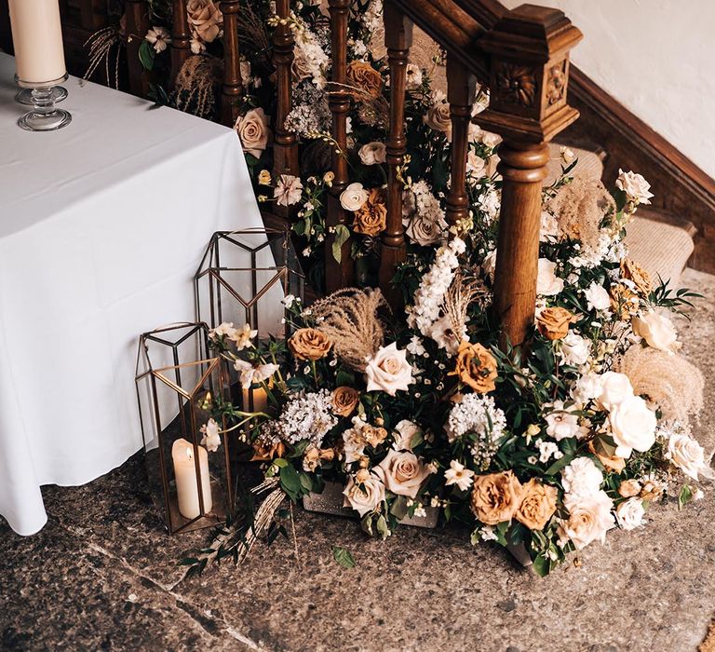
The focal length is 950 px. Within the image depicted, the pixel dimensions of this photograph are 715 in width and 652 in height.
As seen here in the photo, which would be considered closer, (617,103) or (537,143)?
(537,143)

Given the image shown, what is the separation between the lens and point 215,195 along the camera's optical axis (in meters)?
1.99

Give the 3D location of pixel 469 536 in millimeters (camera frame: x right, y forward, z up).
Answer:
(242, 2049, -452)

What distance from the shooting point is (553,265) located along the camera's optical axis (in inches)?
79.1

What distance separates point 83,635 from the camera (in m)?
1.79

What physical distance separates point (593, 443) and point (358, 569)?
0.54m

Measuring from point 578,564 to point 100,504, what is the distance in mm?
1037

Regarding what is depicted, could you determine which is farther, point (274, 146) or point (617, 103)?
point (617, 103)

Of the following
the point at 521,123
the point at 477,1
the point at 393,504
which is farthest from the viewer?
the point at 477,1

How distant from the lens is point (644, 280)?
7.06 feet

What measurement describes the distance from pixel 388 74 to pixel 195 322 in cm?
79

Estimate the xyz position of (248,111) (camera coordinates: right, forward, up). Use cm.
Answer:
(-25, 217, 49)

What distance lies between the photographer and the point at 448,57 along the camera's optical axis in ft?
5.85

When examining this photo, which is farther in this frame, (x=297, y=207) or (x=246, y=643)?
(x=297, y=207)

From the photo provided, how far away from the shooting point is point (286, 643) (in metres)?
1.80

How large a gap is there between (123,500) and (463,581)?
0.77 m

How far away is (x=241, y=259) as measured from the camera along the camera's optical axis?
81.7 inches

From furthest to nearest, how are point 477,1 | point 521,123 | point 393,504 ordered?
point 477,1
point 393,504
point 521,123

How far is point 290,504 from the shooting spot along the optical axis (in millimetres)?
2023

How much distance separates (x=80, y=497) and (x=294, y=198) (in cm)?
82

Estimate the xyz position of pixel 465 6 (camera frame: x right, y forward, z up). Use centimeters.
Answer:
(30, 264, 89)

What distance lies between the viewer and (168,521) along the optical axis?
79.1 inches

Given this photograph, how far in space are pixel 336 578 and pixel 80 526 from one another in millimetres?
569
